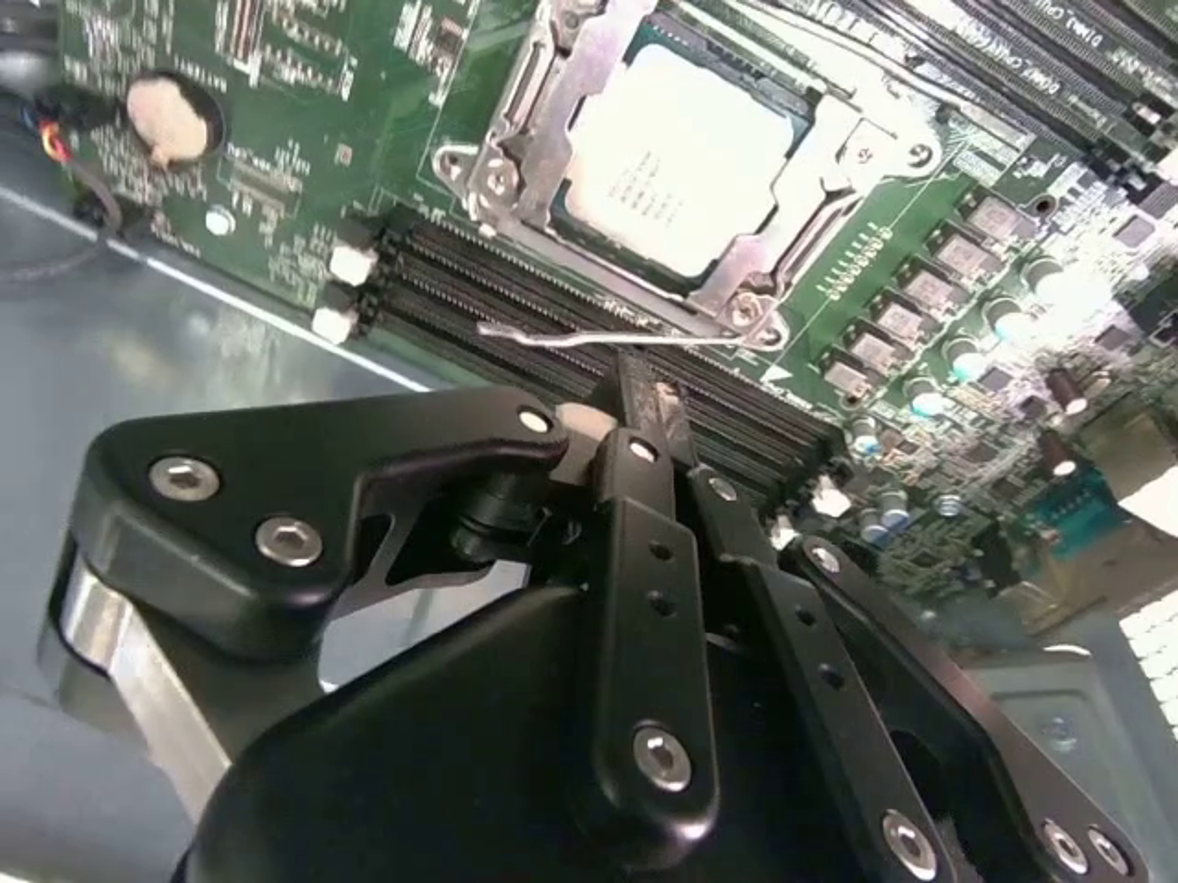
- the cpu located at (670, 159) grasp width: 2 in
